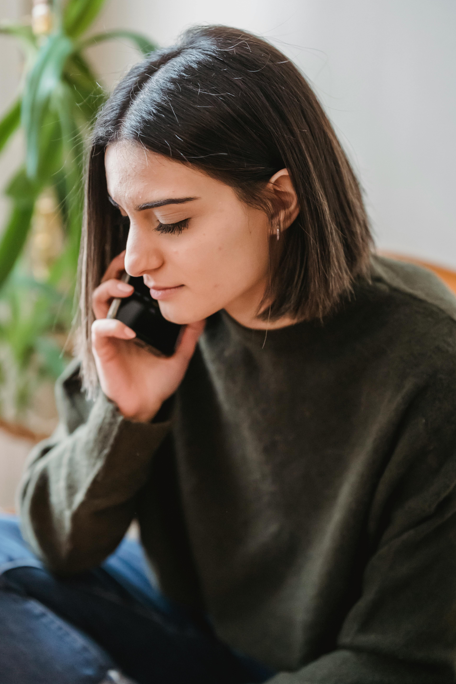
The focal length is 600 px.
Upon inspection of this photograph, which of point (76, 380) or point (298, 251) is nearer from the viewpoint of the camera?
point (298, 251)

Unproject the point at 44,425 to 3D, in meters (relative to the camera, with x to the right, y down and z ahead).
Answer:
(-0.60, 0.27, 1.96)

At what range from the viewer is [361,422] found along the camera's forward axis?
776 mm

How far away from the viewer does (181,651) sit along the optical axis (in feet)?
3.05

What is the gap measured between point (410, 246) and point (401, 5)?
47 centimetres

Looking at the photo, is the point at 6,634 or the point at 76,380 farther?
the point at 76,380

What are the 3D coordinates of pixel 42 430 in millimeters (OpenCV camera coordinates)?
(-569, 271, 1829)

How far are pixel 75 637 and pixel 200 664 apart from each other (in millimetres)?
206

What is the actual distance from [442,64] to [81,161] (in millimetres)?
699

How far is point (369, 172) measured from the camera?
4.27ft

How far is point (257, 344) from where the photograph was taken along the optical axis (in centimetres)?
81

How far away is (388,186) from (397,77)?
21cm

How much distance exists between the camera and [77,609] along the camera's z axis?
922mm

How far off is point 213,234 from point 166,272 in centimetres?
8

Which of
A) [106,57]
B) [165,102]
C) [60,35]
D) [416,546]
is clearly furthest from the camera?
[106,57]

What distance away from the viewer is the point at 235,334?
83 cm

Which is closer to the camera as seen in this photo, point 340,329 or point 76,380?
point 340,329

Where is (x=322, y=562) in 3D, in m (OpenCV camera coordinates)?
(0.13, 0.30, 0.82)

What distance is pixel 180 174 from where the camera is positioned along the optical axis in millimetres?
609

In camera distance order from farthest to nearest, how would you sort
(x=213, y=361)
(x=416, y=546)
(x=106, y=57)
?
(x=106, y=57)
(x=213, y=361)
(x=416, y=546)

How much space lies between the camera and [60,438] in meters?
1.03

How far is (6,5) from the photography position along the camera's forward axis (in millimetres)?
1596

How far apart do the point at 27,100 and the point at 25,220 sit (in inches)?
9.0
